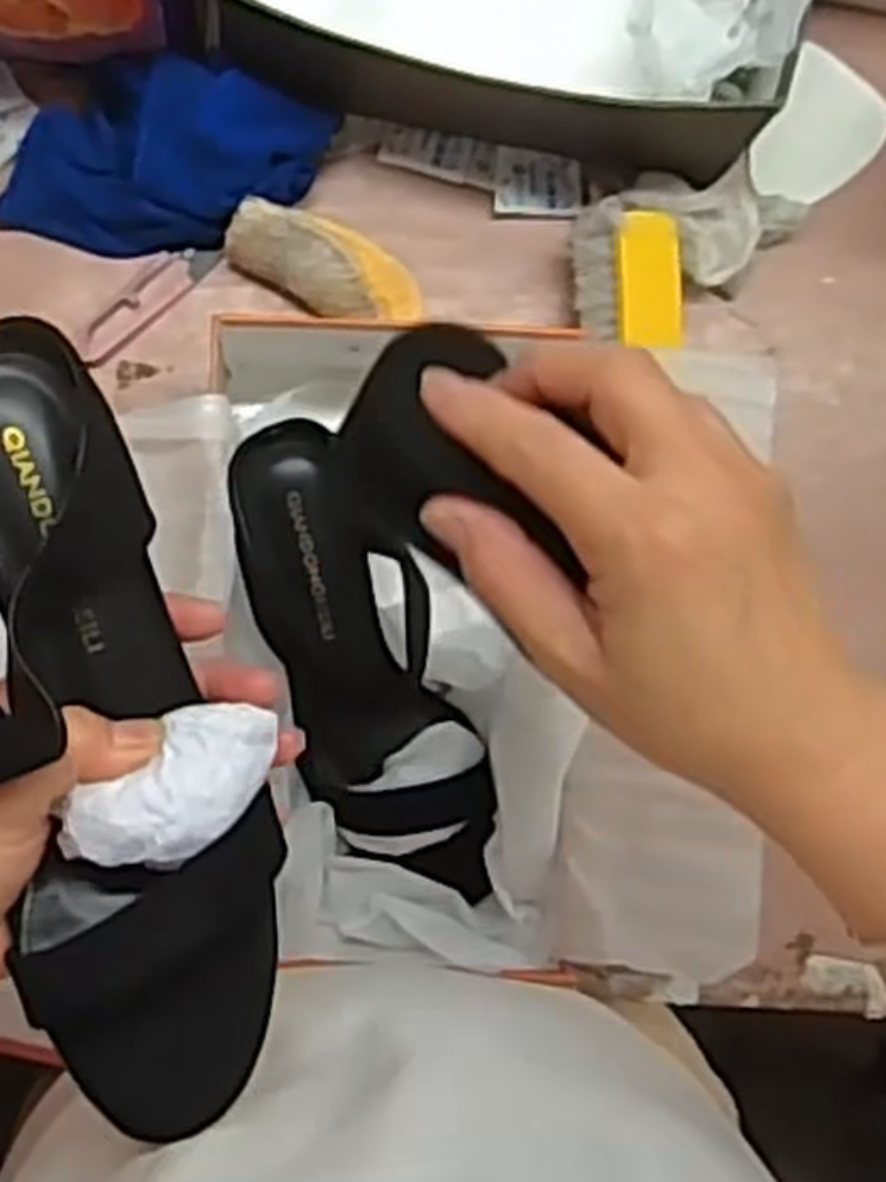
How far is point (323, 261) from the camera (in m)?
0.637
